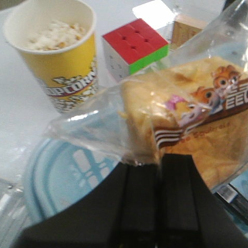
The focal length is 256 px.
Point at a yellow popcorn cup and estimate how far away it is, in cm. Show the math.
Pixel: (56, 52)
Endpoints: (29, 69), (95, 21)
Apparent size = sqrt((95 - 29)^2 + (69 - 21)^2) = 82 px
Physical size ≈ 11.5 cm
Depth = focal length * physical size / apparent size = 256 * 11.5 / 82 = 35.9 cm
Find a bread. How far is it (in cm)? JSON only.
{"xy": [200, 120], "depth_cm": 11.8}
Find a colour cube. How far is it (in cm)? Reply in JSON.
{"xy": [134, 47], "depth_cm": 45.7}
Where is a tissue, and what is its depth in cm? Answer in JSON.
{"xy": [239, 203], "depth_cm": 34.4}
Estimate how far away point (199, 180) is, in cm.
9.6
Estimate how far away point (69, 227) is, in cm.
6.6
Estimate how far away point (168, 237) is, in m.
0.071
